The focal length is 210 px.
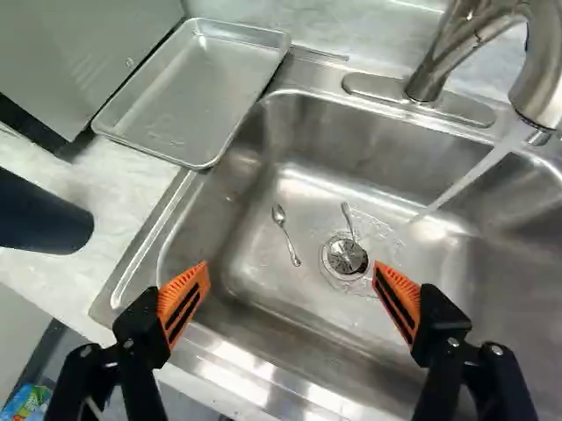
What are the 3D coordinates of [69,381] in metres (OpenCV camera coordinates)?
(-0.095, 0.069, 0.086)

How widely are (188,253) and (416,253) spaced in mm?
464

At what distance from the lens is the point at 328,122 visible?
39.5 cm

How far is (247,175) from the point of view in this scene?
1.365 feet

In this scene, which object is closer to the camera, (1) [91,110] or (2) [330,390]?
(2) [330,390]

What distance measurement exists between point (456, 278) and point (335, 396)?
366 millimetres

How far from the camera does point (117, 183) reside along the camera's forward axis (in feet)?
1.058

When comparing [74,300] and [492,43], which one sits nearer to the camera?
[74,300]

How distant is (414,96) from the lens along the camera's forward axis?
1.097 feet

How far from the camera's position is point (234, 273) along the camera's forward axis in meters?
0.465

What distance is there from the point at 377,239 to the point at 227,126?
392 mm

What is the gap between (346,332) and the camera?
16.79 inches

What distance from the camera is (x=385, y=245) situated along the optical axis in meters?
0.482

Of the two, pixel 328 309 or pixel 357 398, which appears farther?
pixel 328 309

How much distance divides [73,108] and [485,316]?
750mm

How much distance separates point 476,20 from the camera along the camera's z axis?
8.15 inches

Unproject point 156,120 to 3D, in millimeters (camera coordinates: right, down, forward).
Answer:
(-229, -173, 360)
